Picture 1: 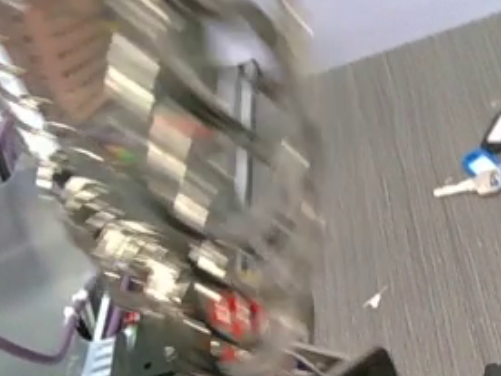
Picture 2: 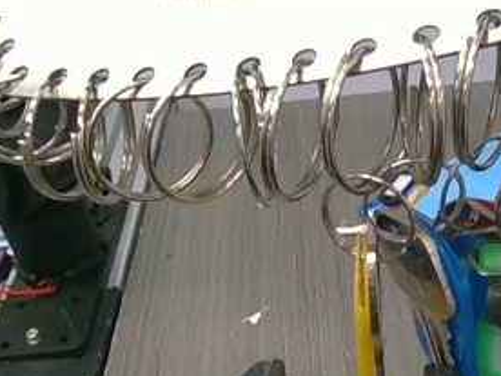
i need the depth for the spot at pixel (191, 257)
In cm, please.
57.3 centimetres.

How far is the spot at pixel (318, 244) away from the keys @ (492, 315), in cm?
43.6 centimetres.

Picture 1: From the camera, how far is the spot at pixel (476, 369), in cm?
40.6 centimetres.

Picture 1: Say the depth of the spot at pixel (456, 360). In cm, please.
41.7 centimetres.

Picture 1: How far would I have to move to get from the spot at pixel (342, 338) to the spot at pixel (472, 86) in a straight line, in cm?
27.7 centimetres.

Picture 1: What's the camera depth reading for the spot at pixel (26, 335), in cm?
62.1 centimetres.

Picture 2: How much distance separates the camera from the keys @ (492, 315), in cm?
12.4 centimetres.

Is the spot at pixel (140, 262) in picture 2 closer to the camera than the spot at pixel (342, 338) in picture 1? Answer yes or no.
No.

